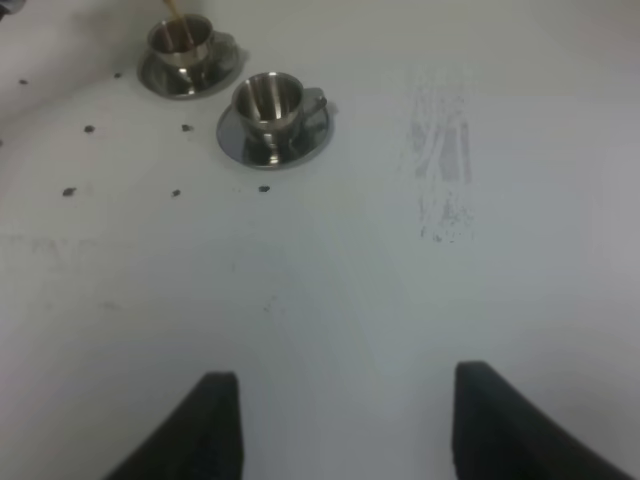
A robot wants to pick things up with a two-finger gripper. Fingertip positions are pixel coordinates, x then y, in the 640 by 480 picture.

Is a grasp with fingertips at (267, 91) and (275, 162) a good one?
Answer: Yes

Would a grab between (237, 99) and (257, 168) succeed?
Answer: Yes

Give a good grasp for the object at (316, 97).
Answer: [[220, 137], [329, 133]]

